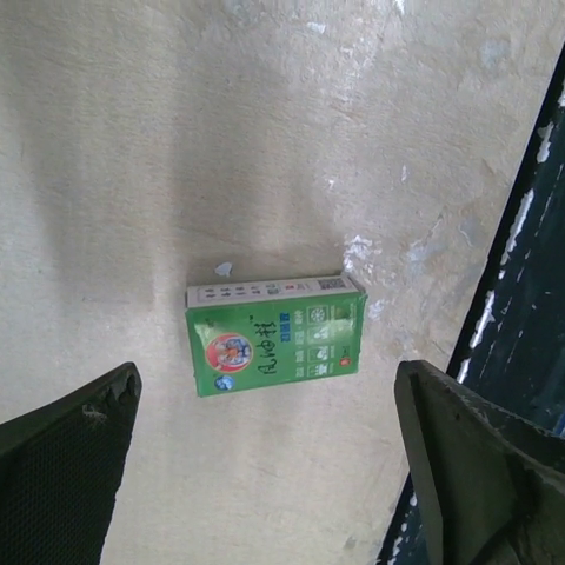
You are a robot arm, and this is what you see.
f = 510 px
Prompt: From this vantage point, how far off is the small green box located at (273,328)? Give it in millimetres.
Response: Maybe 162 millimetres.

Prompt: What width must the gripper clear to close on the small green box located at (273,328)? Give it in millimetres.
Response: That'd be about 35 millimetres.

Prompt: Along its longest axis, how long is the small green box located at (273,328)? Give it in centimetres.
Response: Roughly 5.6 centimetres at its longest.

